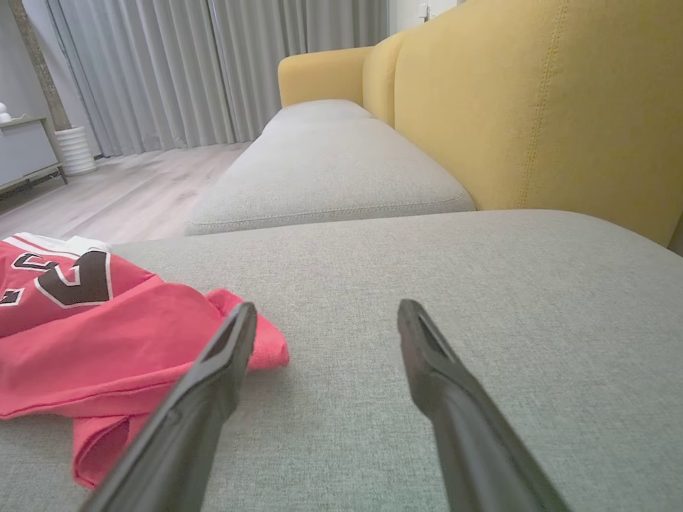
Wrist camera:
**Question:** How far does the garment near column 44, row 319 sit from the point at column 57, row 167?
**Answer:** About 3.145 m.

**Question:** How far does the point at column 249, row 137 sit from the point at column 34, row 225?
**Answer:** About 2.277 m.

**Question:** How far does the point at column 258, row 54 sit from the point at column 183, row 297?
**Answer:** About 3.724 m.

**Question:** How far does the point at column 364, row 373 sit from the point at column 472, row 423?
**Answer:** About 0.154 m.

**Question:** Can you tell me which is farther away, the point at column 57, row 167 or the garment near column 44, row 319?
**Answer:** The point at column 57, row 167.

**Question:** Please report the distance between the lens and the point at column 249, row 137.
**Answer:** About 3.678 m.

